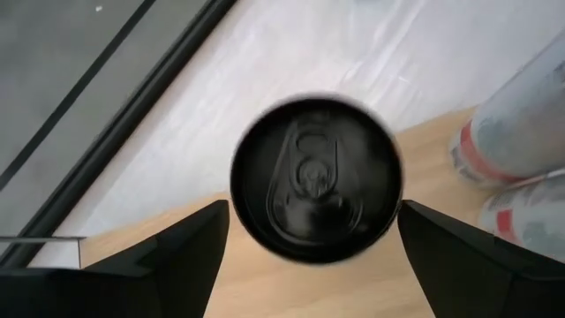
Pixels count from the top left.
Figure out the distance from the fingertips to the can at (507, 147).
5.0 inches

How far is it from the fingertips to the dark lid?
0.9 inches

